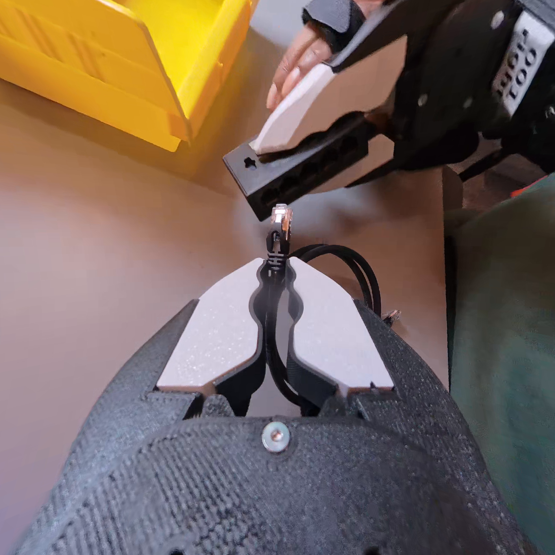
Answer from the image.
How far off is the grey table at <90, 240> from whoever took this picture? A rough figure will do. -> 7 inches or so.
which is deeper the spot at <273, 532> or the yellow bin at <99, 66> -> The yellow bin at <99, 66> is further.
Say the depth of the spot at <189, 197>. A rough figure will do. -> It's about 8 inches away.
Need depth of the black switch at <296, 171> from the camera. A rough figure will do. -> I'd estimate 5 inches.
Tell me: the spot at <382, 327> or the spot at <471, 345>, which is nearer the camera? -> The spot at <382, 327> sits closer.
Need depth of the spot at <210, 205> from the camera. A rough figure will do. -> Somewhere near 8 inches.
